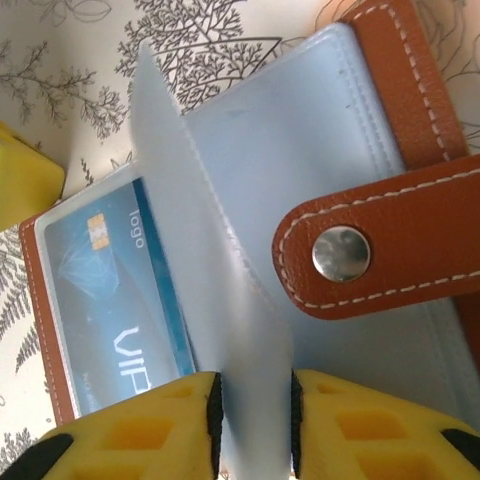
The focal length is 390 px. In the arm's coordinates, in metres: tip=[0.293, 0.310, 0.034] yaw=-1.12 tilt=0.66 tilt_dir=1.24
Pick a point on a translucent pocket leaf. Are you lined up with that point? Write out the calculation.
Translucent pocket leaf: at (227, 260)
Where the gripper would land if lowered vertically: (254, 388)
Error right in the picture ≈ -0.008 m
Error up in the picture ≈ 0.031 m
Picture right, in the arm's axes = (cos(yaw), sin(yaw)) = (cos(-1.12), sin(-1.12)) = (0.436, -0.900)
Picture up, in the arm's axes = (-sin(yaw), cos(yaw)) = (0.900, 0.436)
Move = error right · picture right + error up · picture up = -0.008 · (0.436, -0.900) + 0.031 · (0.900, 0.436) = (0.024, 0.021) m
New position = tip + move = (0.293, 0.310) + (0.024, 0.021) = (0.317, 0.331) m
Distance to move = √(0.024² + 0.021²) = 0.032 m
Lined up (within 0.02 m)? 0.032 ≥ 0.02, so no
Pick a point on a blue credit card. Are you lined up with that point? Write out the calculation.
Blue credit card: at (117, 300)
Where the gripper would land if lowered vertically: (254, 388)
Error right in the picture ≈ -0.053 m
Error up in the picture ≈ 0.018 m
Picture right, in the arm's axes = (cos(yaw), sin(yaw)) = (cos(-1.12), sin(-1.12)) = (0.436, -0.900)
Picture up, in the arm's axes = (-sin(yaw), cos(yaw)) = (0.900, 0.436)
Move = error right · picture right + error up · picture up = -0.053 · (0.436, -0.900) + 0.018 · (0.900, 0.436) = (-0.007, 0.056) m
New position = tip + move = (0.293, 0.310) + (-0.007, 0.056) = (0.286, 0.366) m
Distance to move = √((-0.007)² + 0.056²) = 0.056 m
Lined up (within 0.02 m)? 0.056 ≥ 0.02, so no
